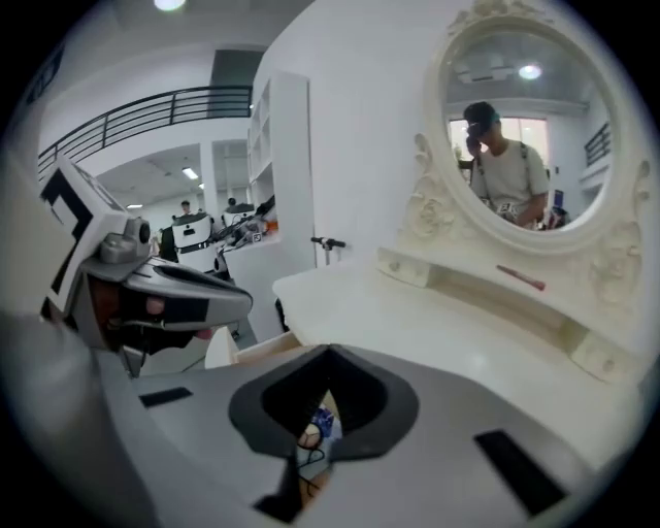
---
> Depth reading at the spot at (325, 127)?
69 centimeters.
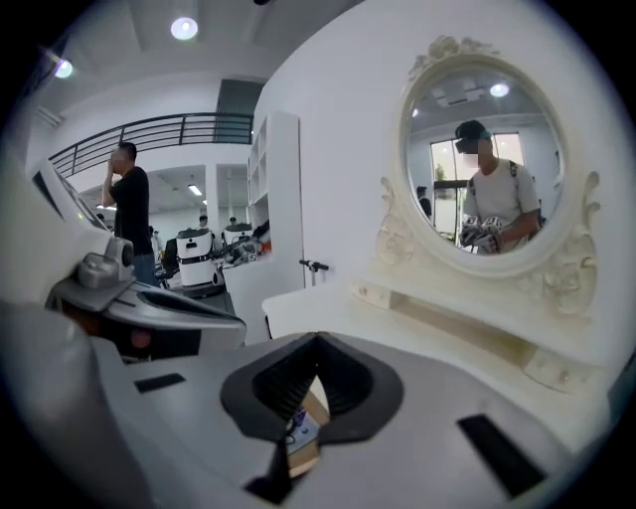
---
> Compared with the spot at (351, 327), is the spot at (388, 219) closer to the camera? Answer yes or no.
No.
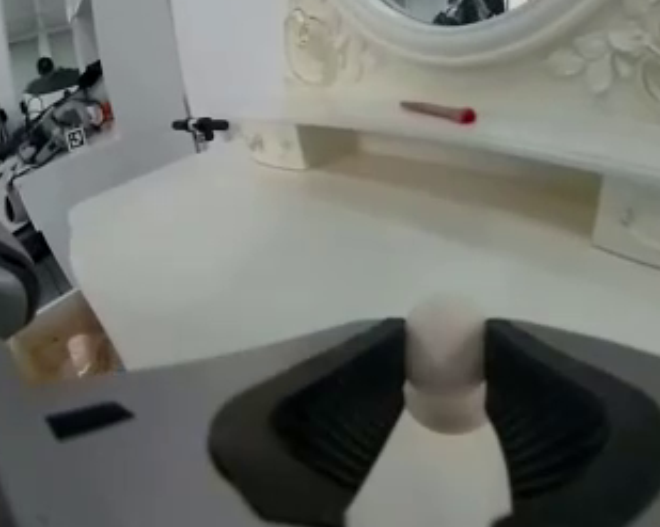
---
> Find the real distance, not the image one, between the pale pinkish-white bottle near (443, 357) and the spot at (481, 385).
2 centimeters.
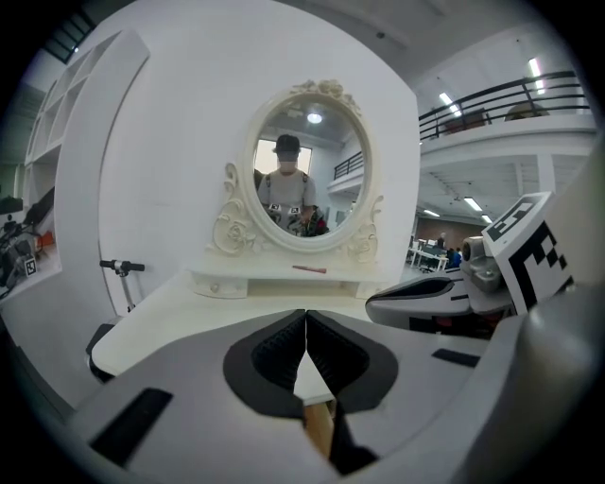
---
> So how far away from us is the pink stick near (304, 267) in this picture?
48 centimeters.
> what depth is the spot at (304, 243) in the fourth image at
52 centimeters.
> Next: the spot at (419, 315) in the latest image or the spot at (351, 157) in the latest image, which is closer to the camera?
The spot at (419, 315) in the latest image.
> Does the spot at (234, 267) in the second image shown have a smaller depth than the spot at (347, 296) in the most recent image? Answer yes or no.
No.
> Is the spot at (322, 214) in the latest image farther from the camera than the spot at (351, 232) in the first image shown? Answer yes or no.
No.
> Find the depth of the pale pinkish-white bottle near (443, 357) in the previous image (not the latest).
11 centimeters.
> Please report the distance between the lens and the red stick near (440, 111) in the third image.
29 centimeters.
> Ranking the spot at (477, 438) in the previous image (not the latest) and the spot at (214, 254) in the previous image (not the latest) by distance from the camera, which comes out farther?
The spot at (214, 254) in the previous image (not the latest).
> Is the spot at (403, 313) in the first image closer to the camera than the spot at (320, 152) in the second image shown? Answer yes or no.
Yes.
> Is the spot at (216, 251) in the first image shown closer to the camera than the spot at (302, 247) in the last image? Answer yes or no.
No.
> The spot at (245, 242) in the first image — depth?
92 centimeters.
